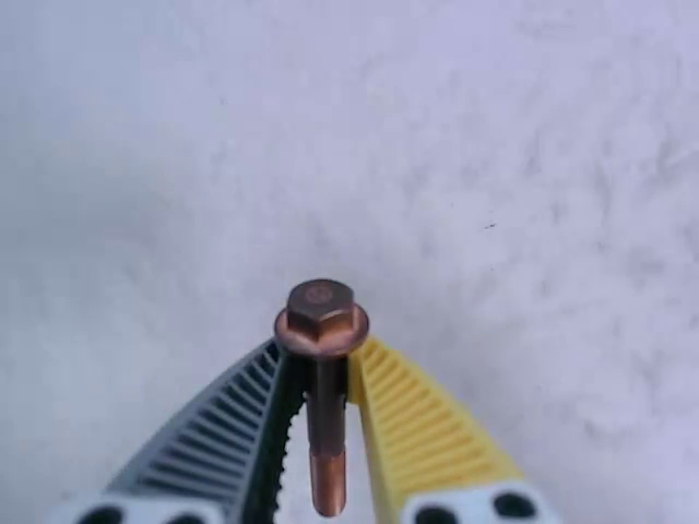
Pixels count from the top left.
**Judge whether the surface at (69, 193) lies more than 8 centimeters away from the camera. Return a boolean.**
True

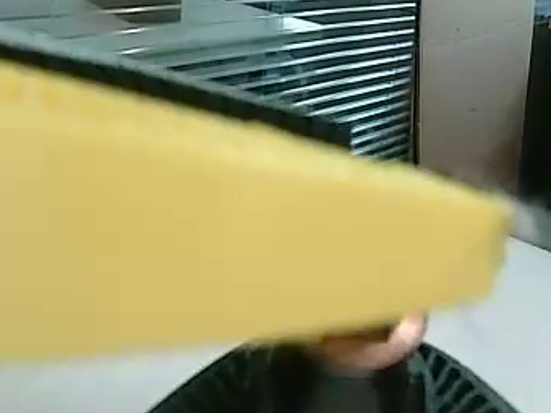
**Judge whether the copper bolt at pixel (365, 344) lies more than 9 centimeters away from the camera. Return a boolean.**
True

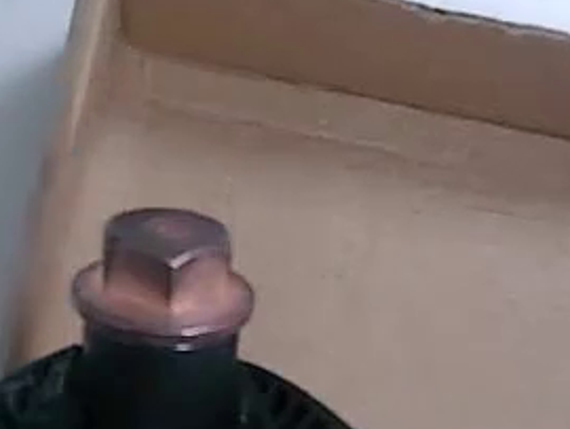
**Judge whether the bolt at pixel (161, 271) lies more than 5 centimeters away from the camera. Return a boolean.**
True

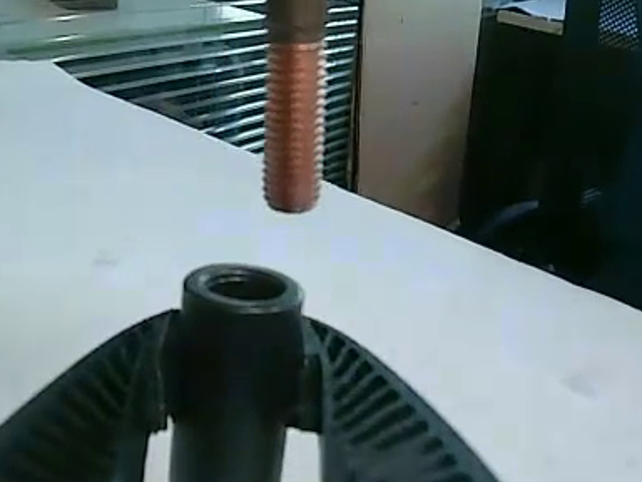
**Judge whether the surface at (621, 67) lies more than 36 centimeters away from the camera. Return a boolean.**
True

